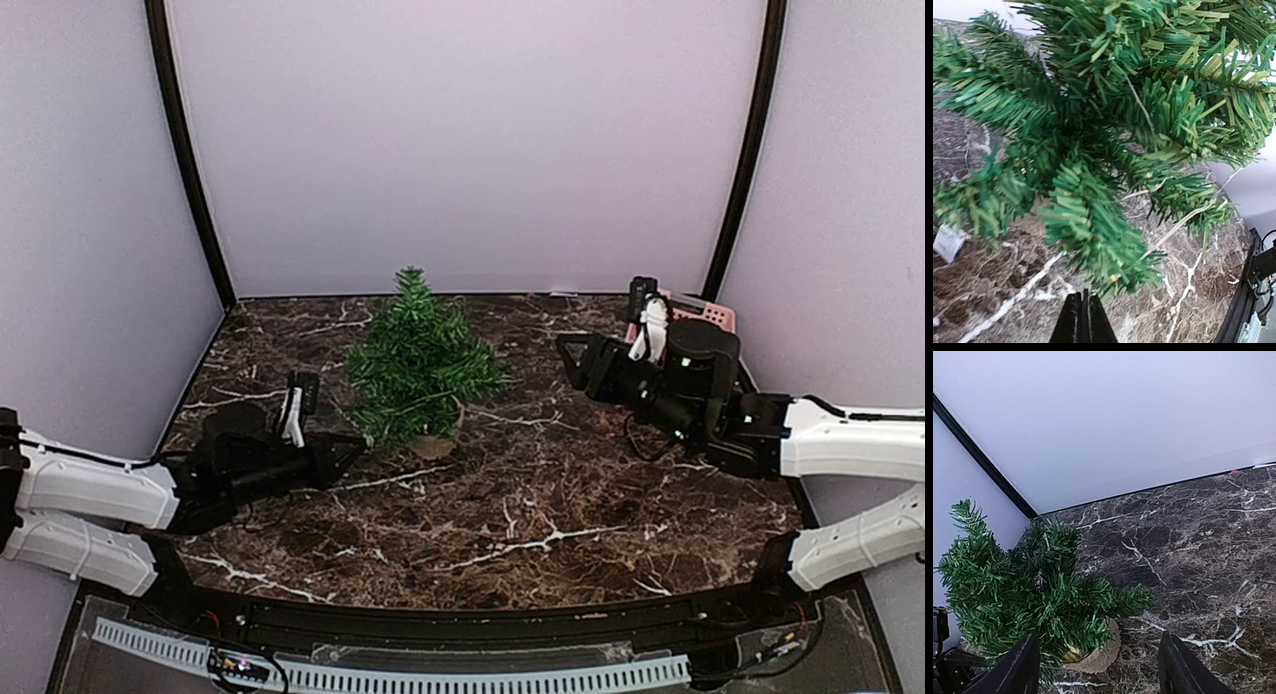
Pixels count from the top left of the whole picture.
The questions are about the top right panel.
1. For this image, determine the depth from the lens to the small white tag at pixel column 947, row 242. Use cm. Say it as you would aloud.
fifteen centimetres
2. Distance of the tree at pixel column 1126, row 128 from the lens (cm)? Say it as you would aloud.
thirteen centimetres
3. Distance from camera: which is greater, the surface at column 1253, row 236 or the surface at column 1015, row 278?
the surface at column 1253, row 236
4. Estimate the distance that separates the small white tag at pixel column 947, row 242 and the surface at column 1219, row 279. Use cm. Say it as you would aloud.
forty-two centimetres
